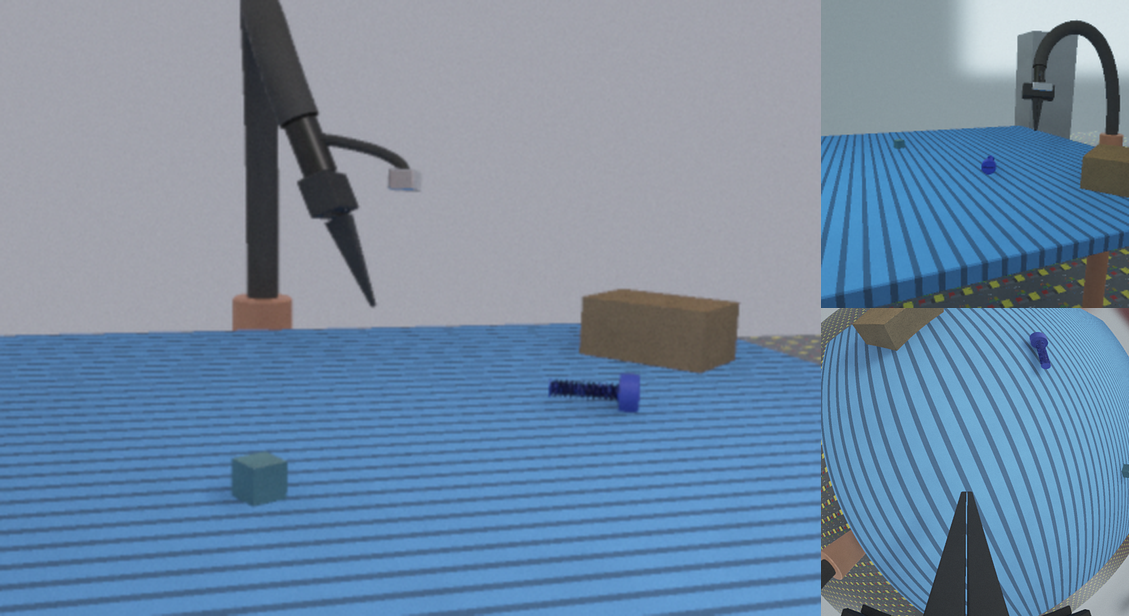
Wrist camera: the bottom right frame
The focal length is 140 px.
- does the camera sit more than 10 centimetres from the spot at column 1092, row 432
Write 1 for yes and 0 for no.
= 1
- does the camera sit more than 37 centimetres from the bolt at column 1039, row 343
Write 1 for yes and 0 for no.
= 0
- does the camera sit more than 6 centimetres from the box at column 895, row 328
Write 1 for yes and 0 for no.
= 1
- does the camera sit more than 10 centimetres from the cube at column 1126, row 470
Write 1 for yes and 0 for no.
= 1
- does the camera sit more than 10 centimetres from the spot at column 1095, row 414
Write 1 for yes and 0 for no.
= 1
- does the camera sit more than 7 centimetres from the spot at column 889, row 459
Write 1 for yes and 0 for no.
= 1
